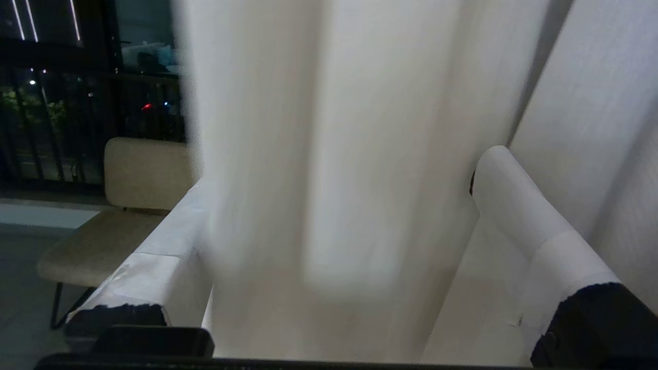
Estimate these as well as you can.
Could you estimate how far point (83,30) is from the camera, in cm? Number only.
171.6

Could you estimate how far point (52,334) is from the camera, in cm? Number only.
152.4

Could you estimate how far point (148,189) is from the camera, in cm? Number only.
180.7

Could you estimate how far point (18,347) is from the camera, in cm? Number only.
146.1

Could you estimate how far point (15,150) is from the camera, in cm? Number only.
199.1

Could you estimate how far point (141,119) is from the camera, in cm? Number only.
193.5

